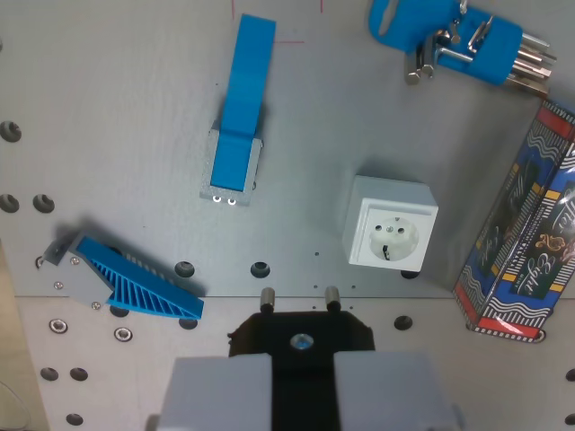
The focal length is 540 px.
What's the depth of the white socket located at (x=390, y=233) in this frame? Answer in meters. around 0.451 m
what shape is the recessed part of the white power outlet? round
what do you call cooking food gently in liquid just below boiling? simmering
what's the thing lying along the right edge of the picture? a colorful patterned box
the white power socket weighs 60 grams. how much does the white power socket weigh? the white power socket weighs 60 grams.
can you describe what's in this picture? a robot gripper is above a grey metal surface with holes in it, with some blue objects, a white power socket and a colorful patterned box lying around.
